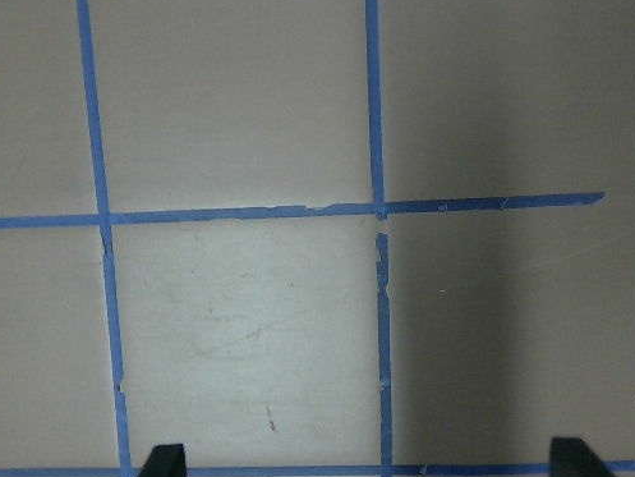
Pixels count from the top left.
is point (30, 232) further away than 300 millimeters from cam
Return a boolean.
True
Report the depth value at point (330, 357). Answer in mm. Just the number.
526
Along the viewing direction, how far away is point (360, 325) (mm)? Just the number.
520
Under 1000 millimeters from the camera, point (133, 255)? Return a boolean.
True
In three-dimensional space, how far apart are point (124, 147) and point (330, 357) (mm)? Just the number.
256
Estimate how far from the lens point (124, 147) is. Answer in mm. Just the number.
511
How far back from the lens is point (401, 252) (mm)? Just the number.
510
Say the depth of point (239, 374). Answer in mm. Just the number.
532
